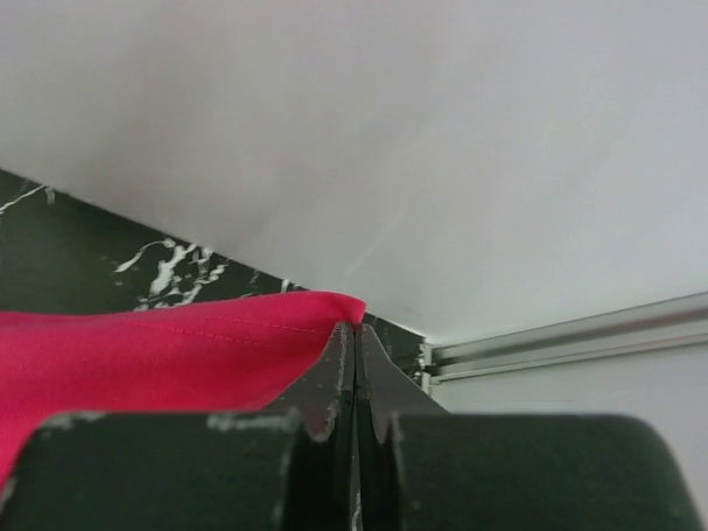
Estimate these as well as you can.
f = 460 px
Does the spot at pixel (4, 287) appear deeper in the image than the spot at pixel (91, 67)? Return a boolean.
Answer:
true
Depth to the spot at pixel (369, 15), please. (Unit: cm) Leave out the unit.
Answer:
15.6
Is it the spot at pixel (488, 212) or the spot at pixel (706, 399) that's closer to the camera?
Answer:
spot at pixel (488, 212)
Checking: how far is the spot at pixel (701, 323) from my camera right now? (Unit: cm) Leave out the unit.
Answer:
30.1
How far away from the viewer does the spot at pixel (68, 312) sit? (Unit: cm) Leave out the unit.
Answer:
26.5
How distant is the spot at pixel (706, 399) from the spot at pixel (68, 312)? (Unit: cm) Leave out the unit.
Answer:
40.8
